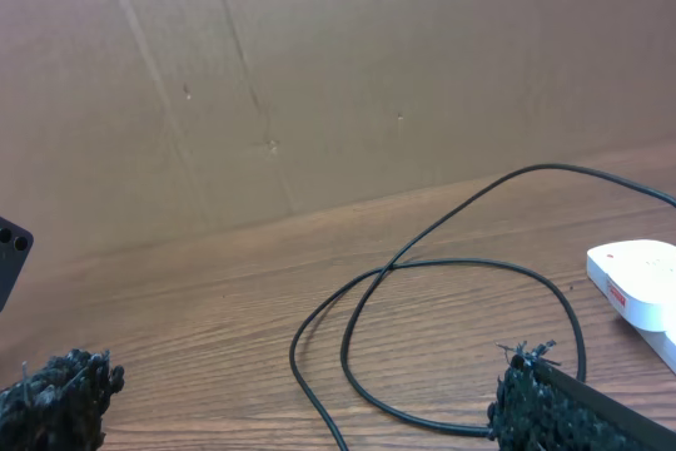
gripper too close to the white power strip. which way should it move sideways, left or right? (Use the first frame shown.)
Left
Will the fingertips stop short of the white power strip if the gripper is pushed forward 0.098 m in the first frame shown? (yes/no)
Yes
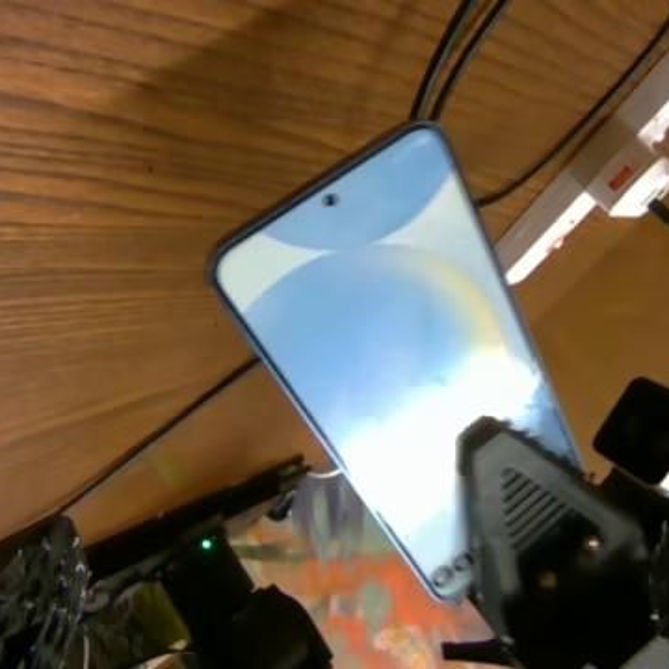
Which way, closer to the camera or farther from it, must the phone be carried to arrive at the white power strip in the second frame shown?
Farther
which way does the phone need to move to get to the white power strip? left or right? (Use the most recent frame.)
Right
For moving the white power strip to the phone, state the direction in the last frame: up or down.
Down
